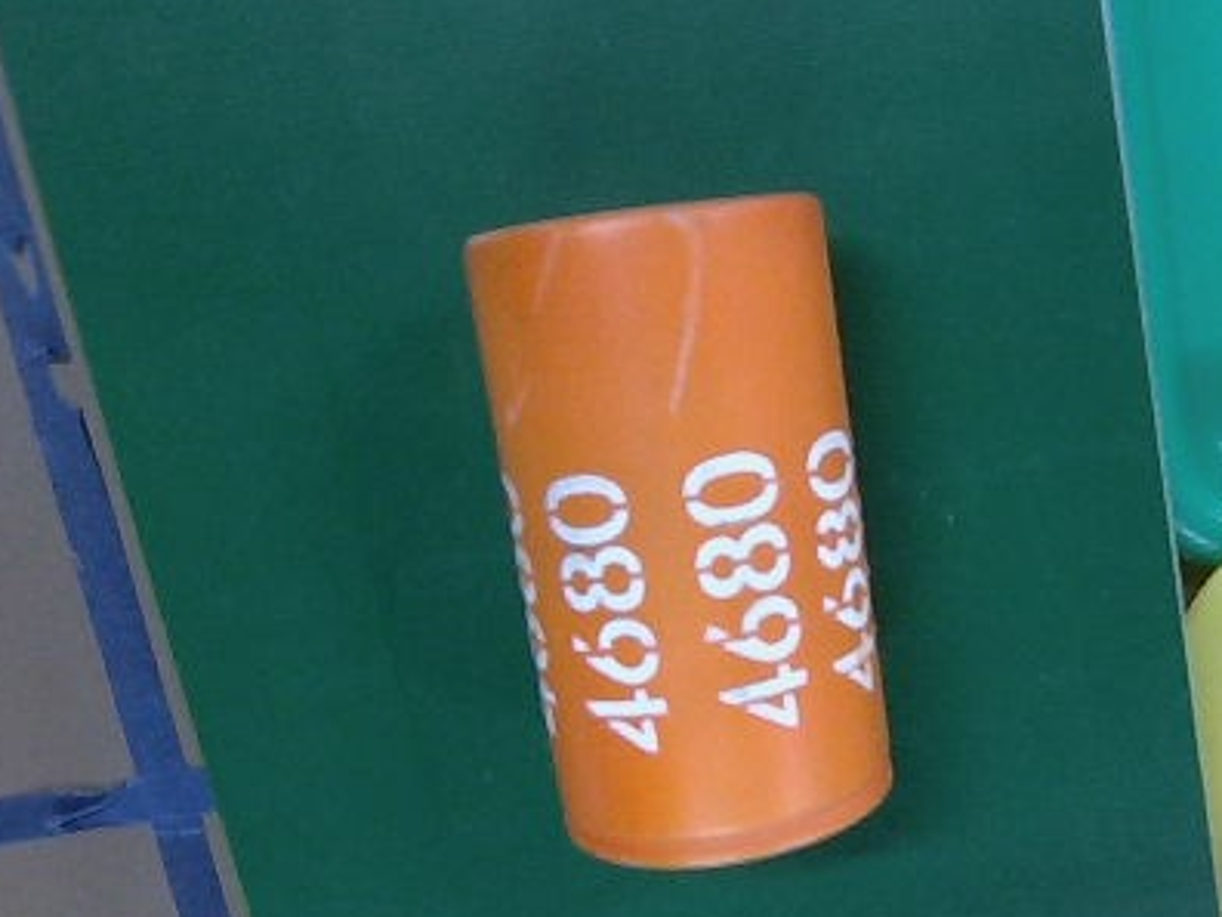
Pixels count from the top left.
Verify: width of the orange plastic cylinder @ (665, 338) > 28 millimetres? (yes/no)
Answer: Yes.
